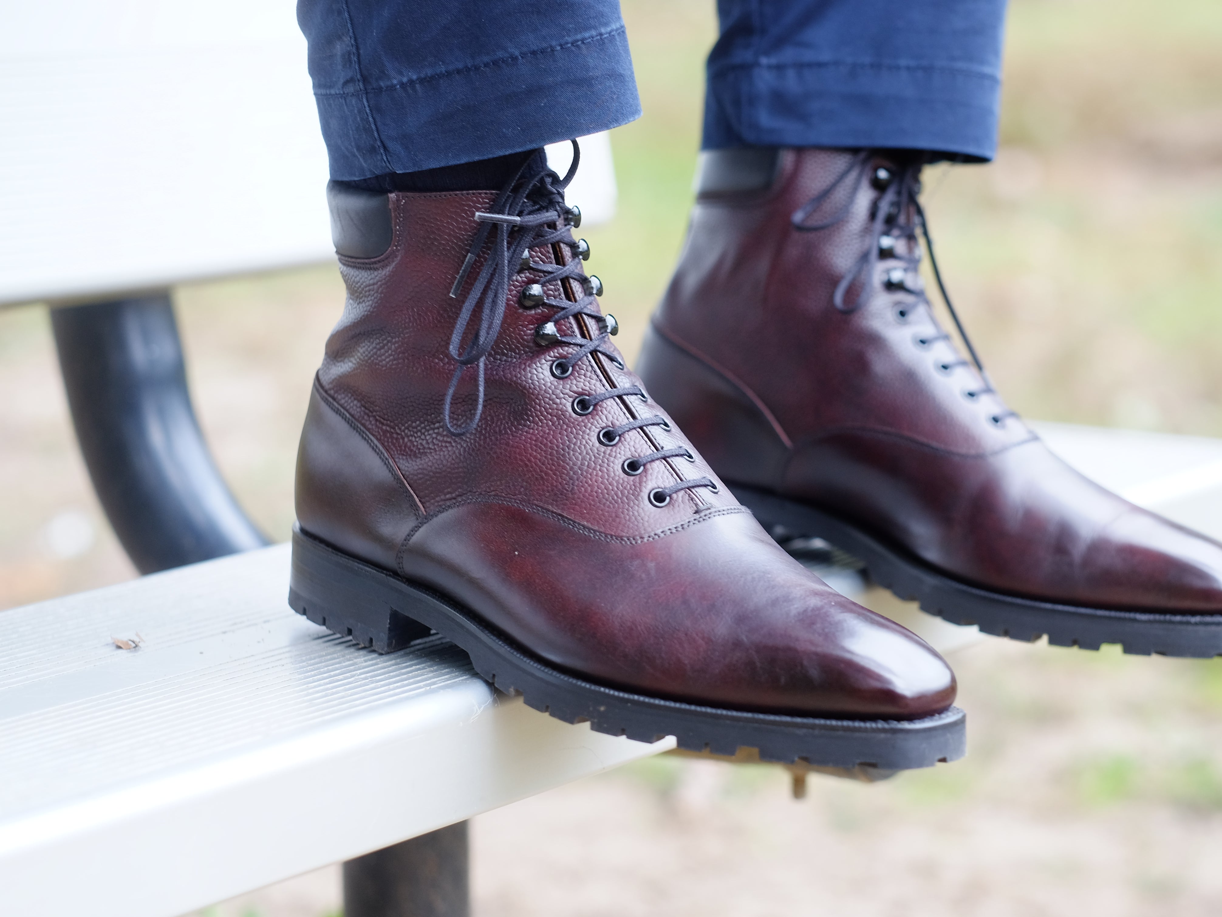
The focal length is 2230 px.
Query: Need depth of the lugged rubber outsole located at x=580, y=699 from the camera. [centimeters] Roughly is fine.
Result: I'd estimate 87 cm.
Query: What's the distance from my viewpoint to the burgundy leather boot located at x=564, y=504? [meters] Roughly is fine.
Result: 0.90 m, roughly.
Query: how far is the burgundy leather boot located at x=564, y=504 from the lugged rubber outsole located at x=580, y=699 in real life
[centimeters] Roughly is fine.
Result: Close to 8 cm.
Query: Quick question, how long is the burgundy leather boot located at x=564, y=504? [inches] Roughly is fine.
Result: 13 in end to end.
